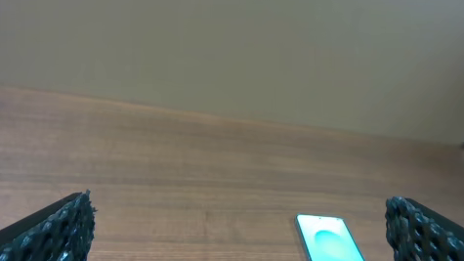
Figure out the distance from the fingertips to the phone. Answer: 33.0 centimetres
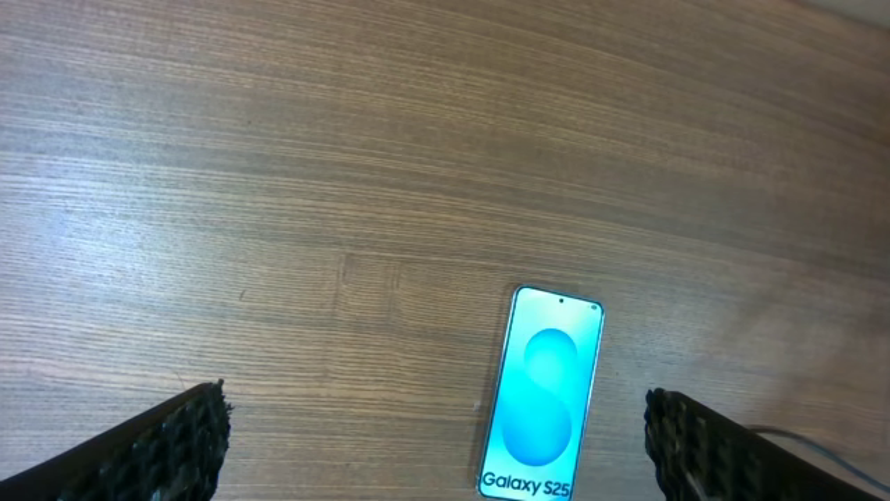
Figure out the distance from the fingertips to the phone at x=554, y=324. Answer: 24.0 centimetres
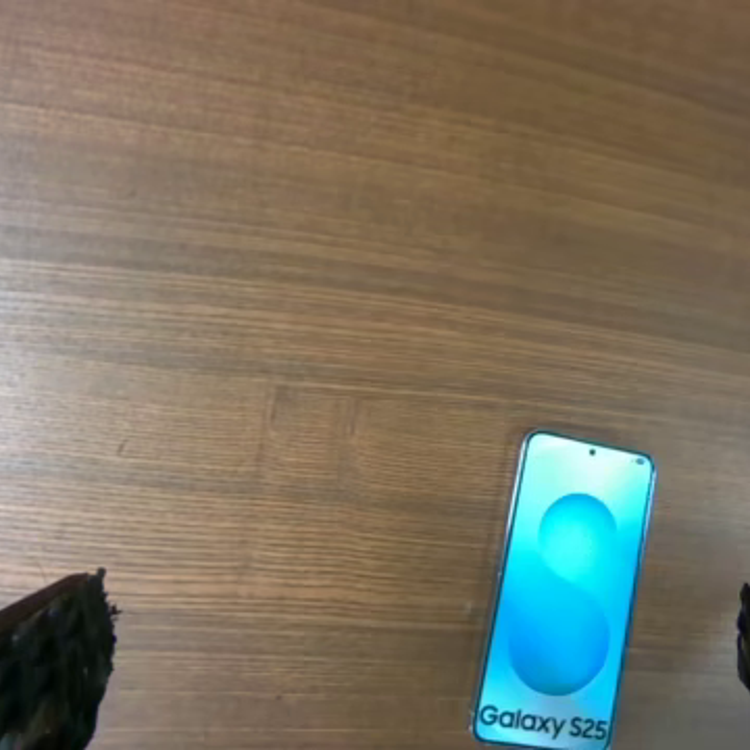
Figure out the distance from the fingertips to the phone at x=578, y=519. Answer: 24.3 centimetres
